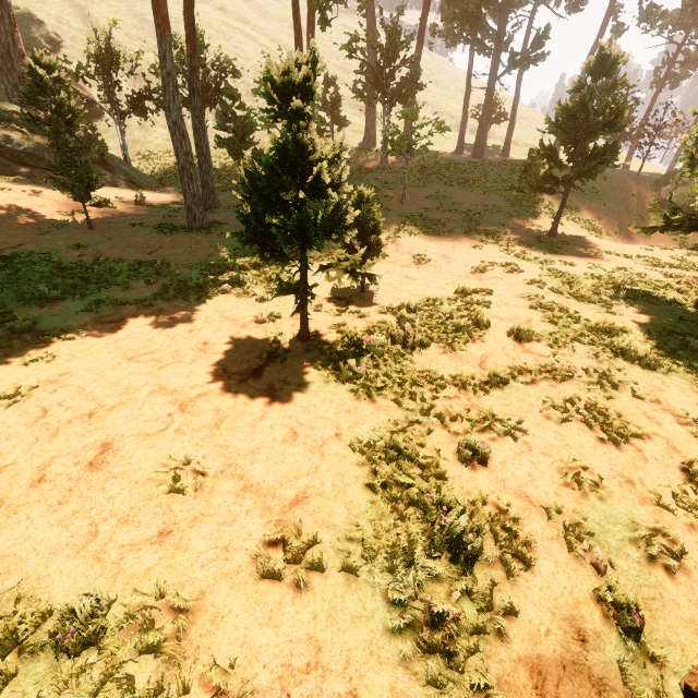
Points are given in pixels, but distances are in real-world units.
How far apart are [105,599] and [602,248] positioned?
2503 centimetres

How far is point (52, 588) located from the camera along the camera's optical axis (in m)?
3.59

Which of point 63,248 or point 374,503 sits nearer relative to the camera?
point 374,503

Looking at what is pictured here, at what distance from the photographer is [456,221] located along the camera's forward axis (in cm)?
2184

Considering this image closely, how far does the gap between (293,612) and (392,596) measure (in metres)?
1.12

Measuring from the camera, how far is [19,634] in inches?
123

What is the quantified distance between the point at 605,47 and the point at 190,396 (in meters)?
23.1

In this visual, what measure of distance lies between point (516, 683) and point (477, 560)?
3.77 feet

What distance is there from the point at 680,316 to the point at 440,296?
735 centimetres

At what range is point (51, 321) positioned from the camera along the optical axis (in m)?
9.64

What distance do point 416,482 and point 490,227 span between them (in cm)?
2030

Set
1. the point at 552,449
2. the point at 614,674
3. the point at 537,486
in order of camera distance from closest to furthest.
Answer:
the point at 614,674
the point at 537,486
the point at 552,449

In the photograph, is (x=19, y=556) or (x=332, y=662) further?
(x=19, y=556)

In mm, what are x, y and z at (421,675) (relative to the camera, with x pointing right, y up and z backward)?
(720, -3245, -3467)

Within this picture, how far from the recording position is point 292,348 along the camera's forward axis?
9.18 m

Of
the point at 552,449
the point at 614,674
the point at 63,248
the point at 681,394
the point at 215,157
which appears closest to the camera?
the point at 614,674

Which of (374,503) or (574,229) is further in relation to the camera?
(574,229)

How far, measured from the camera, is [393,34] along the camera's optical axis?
2472 centimetres

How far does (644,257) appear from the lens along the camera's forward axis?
19.2m

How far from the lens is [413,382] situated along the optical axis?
25.8 ft

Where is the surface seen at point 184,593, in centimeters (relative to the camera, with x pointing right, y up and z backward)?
(-177, -264, -376)

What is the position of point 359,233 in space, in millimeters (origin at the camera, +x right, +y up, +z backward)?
(373, 4147, -12578)

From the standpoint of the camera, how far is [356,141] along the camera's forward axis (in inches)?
1422
